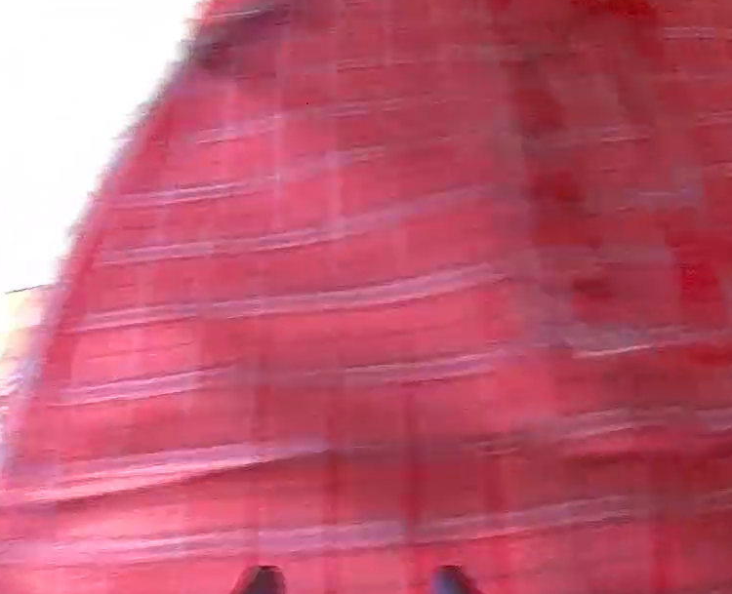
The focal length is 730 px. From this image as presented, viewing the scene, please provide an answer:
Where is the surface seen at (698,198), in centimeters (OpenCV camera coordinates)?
(13.4, -4.4, 27.5)

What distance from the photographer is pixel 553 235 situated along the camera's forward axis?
0.27 meters

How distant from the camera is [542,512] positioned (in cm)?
21.9

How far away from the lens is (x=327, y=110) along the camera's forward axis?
328 mm

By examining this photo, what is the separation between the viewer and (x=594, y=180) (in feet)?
0.94

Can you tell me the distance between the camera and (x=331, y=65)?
1.134ft

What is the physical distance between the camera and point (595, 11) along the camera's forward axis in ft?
1.13

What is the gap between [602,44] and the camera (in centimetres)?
33.1

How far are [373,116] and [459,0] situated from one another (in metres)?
0.10

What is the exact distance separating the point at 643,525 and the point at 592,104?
0.18 metres

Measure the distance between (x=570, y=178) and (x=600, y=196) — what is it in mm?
15

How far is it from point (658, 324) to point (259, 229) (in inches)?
6.31

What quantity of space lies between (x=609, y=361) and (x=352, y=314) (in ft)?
0.31

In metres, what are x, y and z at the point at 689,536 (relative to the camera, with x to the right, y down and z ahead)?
(0.103, 0.073, 0.206)

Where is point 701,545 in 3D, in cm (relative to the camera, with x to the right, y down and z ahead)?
(10.7, 7.5, 20.4)

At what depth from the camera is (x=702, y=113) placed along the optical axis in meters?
0.30

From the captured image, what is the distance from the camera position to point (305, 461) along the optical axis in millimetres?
239

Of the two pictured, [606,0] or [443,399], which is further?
[606,0]
